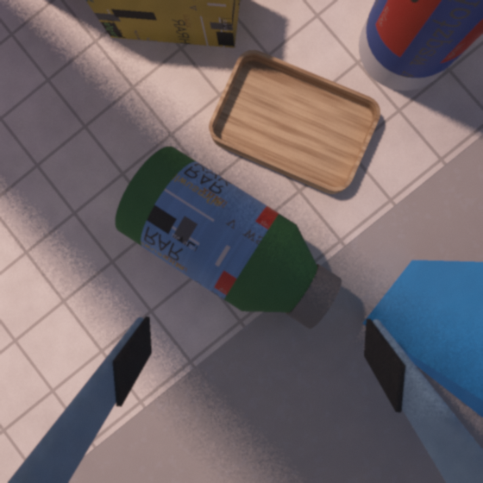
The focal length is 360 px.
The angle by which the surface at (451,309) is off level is 90°.
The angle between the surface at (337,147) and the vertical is 90°.
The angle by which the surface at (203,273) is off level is 46°.
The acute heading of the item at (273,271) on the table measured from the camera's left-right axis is 33°.
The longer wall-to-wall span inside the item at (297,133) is 82 mm.
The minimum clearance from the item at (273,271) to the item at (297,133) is 21 mm.
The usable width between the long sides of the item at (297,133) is 52 mm.
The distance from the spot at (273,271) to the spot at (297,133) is 93 mm.
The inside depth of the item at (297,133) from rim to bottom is 8 mm.
